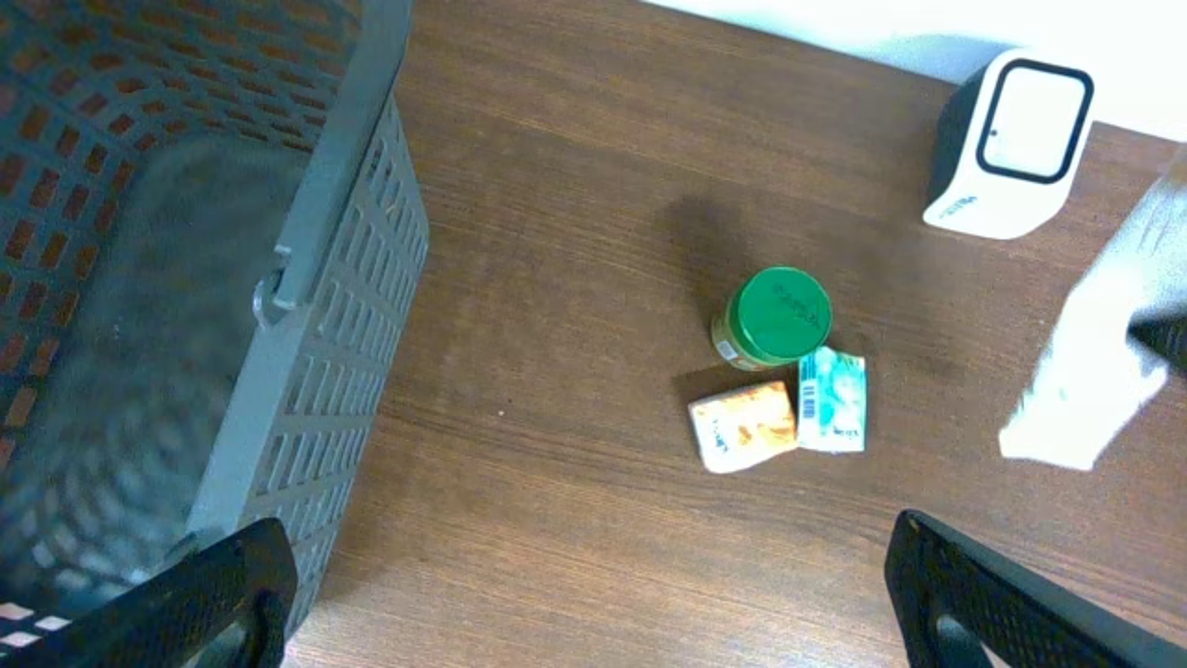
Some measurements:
<question>How far does the small teal packet @ (829, 370) lie from the point of view of this shot?
1: 45.9 cm 2: 26.5 cm</question>
<answer>1</answer>
<question>What's the spatial distance between the green-lidded jar @ (772, 325) and the small teal packet @ (829, 370)?
1: 15.9 cm 2: 7.5 cm</question>
<answer>2</answer>
<question>Identify whichever of the grey basket @ (216, 225) and the green-lidded jar @ (772, 325) lies farther from the camera.
1: the green-lidded jar 2: the grey basket</question>
<answer>2</answer>
<question>Figure out the length of the small teal packet @ (829, 370).
1: 7.8 cm 2: 5.3 cm 3: 11.5 cm 4: 3.6 cm</question>
<answer>1</answer>
<question>What's the small teal packet @ (829, 370)'s width?
1: 5.0 cm 2: 3.1 cm</question>
<answer>1</answer>
